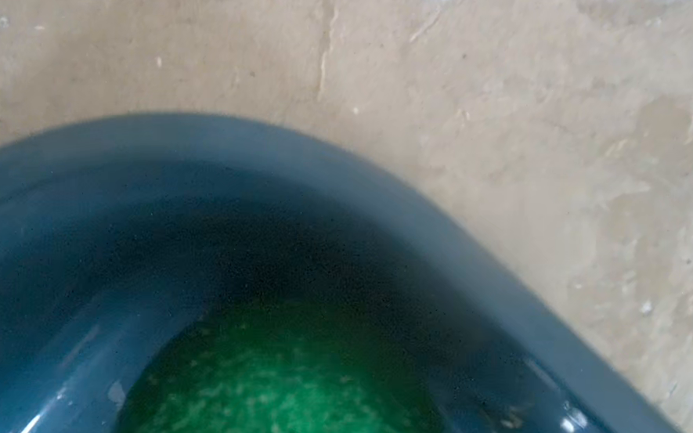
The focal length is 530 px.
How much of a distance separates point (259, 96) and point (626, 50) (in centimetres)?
9.2

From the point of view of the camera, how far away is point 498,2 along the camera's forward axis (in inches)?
5.37

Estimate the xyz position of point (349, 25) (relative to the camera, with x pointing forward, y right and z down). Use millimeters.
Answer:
(131, 0, -44)

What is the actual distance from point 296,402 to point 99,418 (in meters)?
0.06

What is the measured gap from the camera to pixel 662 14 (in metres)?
0.14

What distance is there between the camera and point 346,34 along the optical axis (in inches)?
5.16

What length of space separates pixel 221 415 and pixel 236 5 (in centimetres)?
9.0

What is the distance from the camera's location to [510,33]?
136 millimetres

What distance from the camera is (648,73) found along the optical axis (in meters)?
0.14

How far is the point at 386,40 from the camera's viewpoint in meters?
0.13

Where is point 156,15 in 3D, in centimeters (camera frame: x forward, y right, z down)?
(12.5, -4.7, -4.5)

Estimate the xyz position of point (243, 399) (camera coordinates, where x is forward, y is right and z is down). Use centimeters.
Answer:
(8.5, -1.7, 2.8)

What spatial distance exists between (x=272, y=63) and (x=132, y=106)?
3.5cm

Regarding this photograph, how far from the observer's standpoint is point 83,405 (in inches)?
4.40

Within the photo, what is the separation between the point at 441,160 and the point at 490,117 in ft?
0.05

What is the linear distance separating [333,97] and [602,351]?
0.09 m

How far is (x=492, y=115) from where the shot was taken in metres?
0.13

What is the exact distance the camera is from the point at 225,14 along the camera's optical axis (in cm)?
12.8
